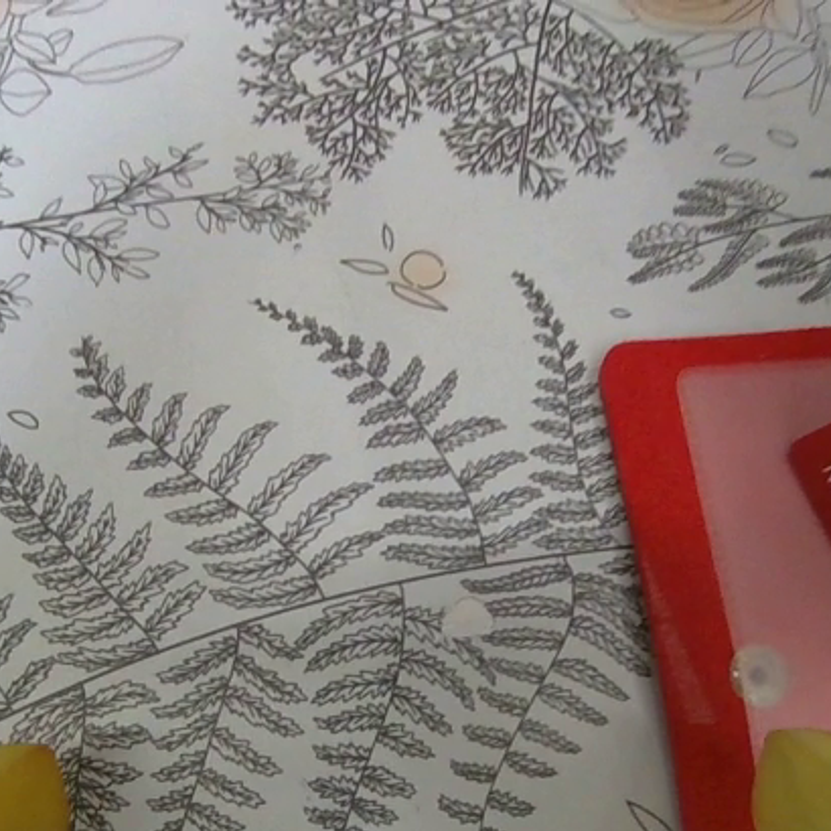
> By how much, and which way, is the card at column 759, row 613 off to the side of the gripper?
Maybe 5.1 centimetres to the right.
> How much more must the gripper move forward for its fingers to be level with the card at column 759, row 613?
I'd say 2.5 centimetres.
